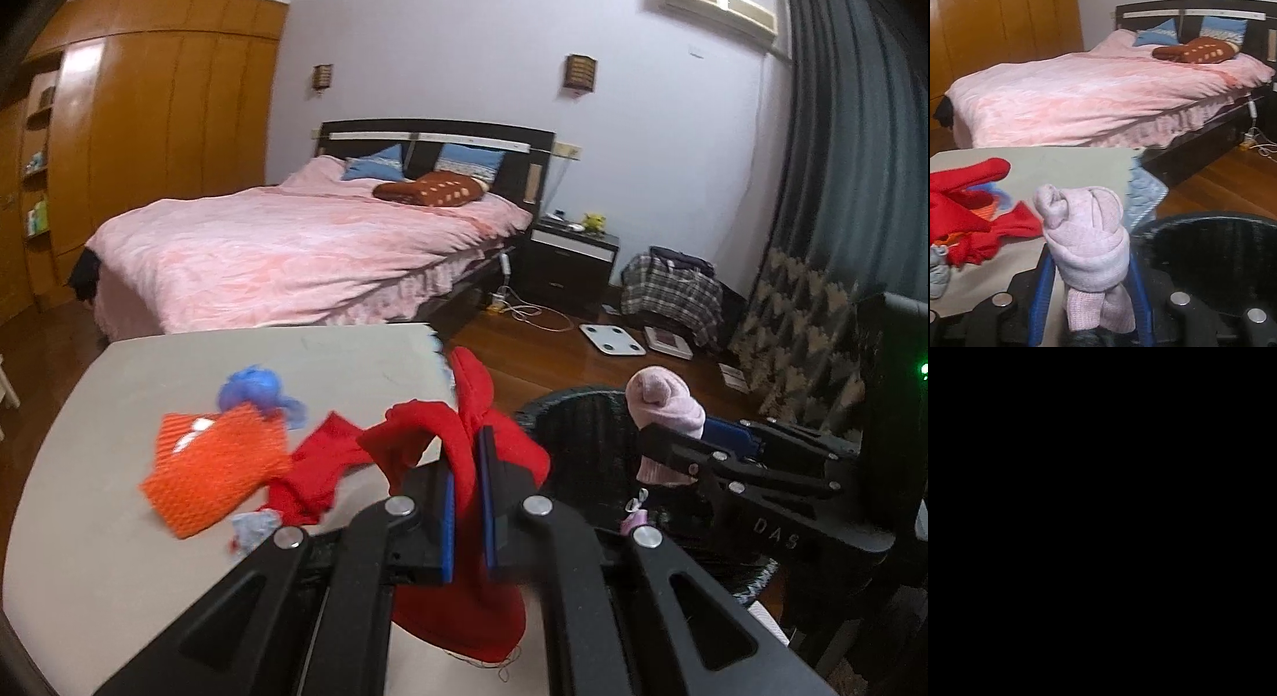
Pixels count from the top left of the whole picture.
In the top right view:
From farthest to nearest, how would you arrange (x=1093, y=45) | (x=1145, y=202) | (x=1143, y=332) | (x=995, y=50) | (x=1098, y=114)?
(x=1093, y=45) > (x=995, y=50) > (x=1098, y=114) > (x=1145, y=202) > (x=1143, y=332)

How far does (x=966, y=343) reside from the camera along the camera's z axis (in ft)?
0.174

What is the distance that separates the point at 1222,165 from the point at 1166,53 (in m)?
0.825

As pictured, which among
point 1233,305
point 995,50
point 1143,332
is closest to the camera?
point 1143,332

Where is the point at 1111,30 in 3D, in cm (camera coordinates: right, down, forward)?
(11.4, -183.8, 298.7)

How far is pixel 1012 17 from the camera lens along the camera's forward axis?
2765 millimetres

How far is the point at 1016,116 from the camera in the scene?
800 millimetres

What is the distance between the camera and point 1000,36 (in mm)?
2777

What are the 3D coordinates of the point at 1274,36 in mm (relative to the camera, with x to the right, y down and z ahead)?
(1308, -1050, 1461)

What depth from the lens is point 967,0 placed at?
2.309m

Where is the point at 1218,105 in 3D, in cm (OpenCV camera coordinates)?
(61.9, -36.9, 126.9)

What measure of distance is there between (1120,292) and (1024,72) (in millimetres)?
1753

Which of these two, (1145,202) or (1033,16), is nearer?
(1145,202)

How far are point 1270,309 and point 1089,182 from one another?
0.359 meters

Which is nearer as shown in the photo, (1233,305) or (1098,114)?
(1233,305)

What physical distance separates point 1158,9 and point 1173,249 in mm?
2662

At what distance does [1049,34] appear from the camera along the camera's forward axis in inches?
125.43

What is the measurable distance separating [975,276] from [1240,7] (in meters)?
2.355

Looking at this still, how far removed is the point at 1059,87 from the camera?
0.997m

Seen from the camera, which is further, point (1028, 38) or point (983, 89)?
point (1028, 38)

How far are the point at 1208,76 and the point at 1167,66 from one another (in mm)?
281

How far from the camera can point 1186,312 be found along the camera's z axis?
0.069 metres

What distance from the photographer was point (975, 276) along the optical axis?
28.9 centimetres
